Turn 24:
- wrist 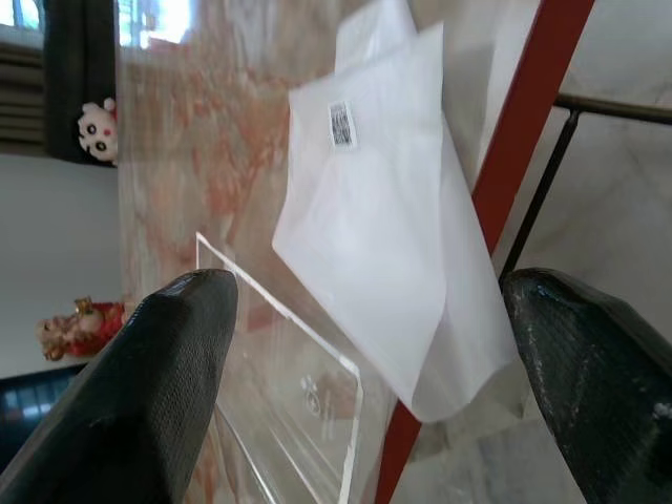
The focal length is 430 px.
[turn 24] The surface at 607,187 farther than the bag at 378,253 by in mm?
669 millimetres

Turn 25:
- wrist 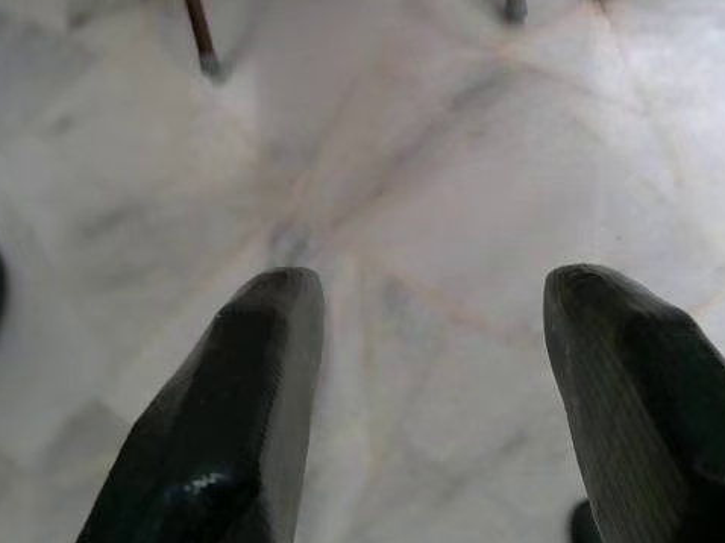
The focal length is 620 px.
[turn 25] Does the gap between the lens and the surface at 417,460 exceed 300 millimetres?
Yes

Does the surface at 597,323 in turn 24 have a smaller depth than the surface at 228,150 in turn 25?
Yes

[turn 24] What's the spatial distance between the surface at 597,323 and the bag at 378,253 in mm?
71 millimetres

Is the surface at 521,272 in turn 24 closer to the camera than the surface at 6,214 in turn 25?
Yes

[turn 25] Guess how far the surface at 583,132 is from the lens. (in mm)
701 millimetres

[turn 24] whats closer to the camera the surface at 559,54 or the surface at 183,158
The surface at 559,54

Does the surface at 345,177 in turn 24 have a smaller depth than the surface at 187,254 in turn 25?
Yes

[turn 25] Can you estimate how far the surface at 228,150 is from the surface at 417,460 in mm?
460 millimetres

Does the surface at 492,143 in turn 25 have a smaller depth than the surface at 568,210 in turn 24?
Yes

